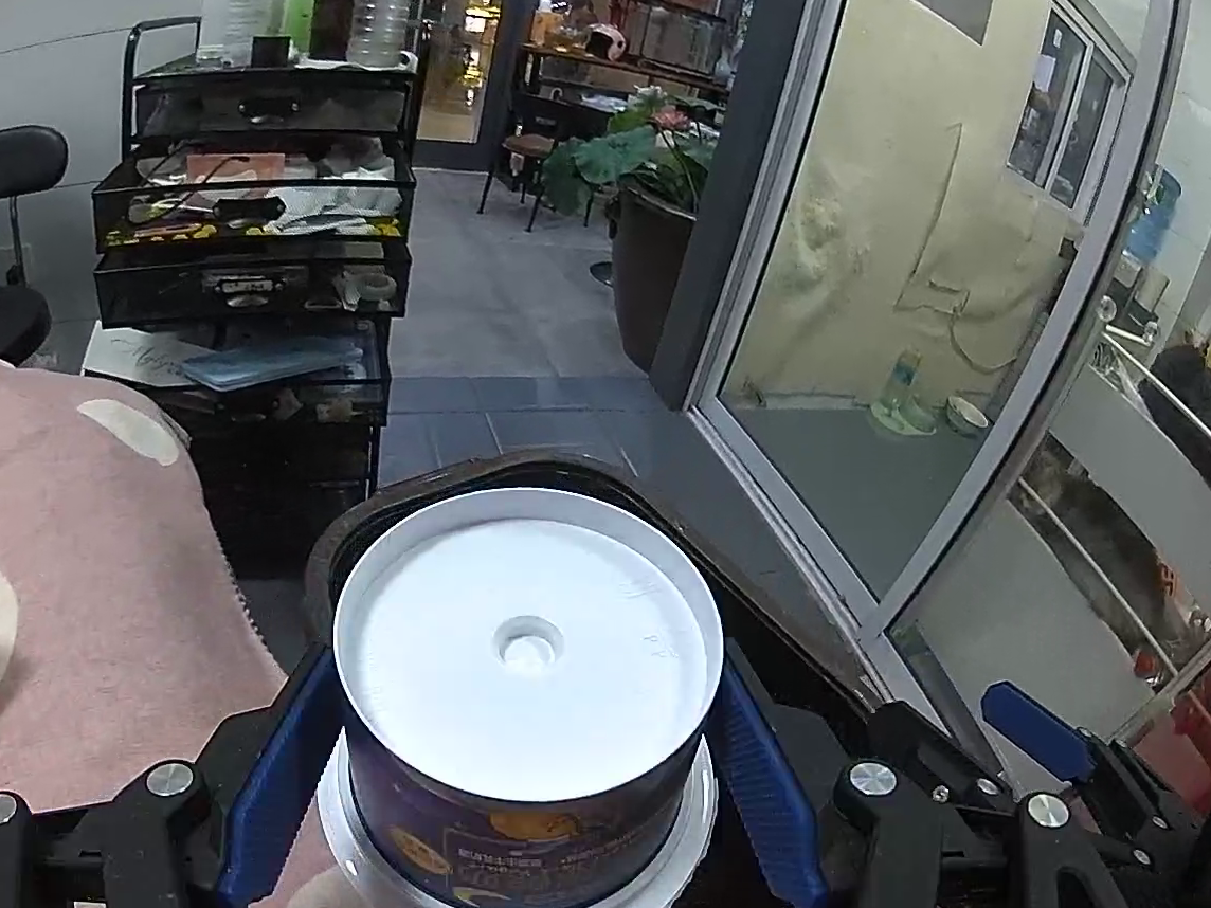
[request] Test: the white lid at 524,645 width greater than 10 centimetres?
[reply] No.
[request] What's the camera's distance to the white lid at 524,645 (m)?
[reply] 0.101 metres.
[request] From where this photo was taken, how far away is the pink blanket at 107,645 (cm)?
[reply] 17.7 centimetres.
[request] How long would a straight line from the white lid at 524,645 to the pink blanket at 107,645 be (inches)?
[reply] 6.2 inches.
